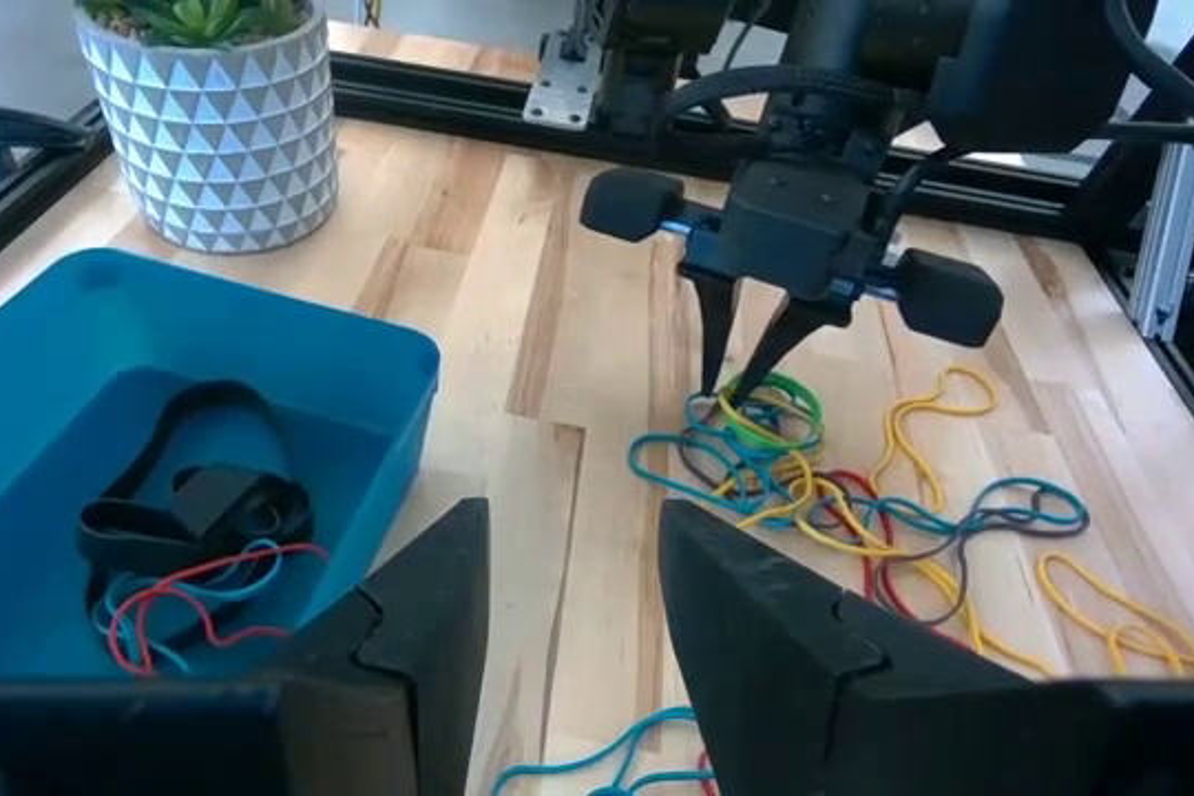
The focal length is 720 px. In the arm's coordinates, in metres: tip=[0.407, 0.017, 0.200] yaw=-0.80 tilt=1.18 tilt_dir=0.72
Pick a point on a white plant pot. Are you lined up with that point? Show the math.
White plant pot: at (220, 113)
Spot straight below the gripper: below the picture
Gap right in the picture: about -0.156 m
Gap up in the picture: about 0.313 m
Picture right, in the arm's axes = (cos(yaw), sin(yaw)) = (cos(-0.80), sin(-0.80)) = (0.697, -0.717)
Picture up, in the arm's axes = (-sin(yaw), cos(yaw)) = (0.717, 0.697)
Move = gap right * picture right + gap up * picture up = -0.156 * (0.697, -0.717) + 0.313 * (0.717, 0.697) = (0.116, 0.330) m
New position = tip + move = (0.407, 0.017) + (0.116, 0.330) = (0.523, 0.347) m
Distance to move = sqrt(0.116^2 + 0.330^2) = 0.350 m
Lined up (within 0.02 m)? 0.350 >= 0.02, so no
